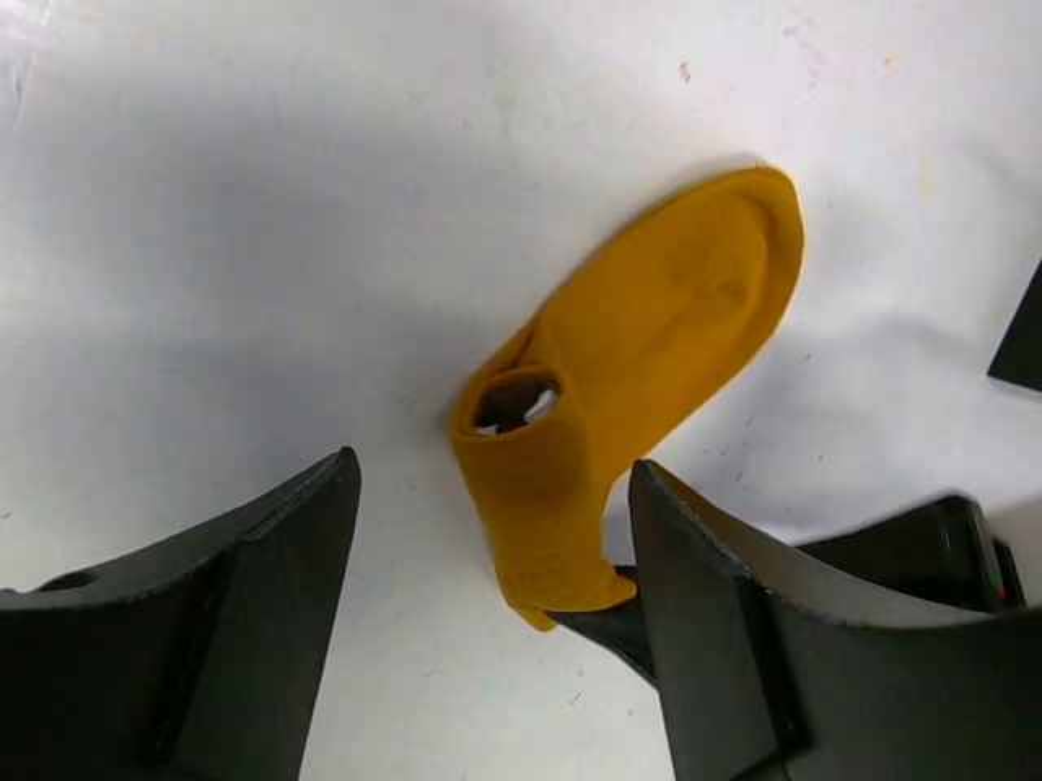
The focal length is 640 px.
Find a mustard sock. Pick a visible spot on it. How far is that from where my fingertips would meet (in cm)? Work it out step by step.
Where the fingertips would meet: at (493, 470), depth: about 14.9 cm
Mustard sock: at (660, 318), depth: about 22.0 cm
Forward = object depth - fingertip depth = 22.0 - 14.9 = 7.1 cm
Right of the fingertips: about 5.5 cm
Down from the fingertips: about -4.4 cm
Total distance = sqrt(forward^2 + right^2 + down^2) = sqrt(7.1^2 + 5.5^2 + (-4.4)^2) = 10.0 cm
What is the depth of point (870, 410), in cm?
33.4
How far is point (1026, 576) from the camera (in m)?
0.176
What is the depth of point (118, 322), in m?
0.139
